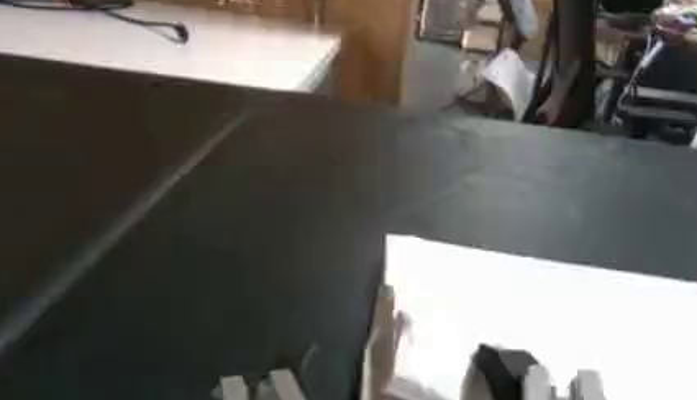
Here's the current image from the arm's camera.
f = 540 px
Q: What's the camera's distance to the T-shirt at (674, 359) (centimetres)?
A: 24.6
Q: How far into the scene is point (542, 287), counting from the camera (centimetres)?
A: 29.9
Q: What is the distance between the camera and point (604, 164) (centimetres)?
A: 50.1
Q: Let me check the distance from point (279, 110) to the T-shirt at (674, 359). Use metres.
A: 0.424
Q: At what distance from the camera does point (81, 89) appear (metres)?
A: 0.569
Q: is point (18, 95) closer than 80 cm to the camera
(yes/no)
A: Yes
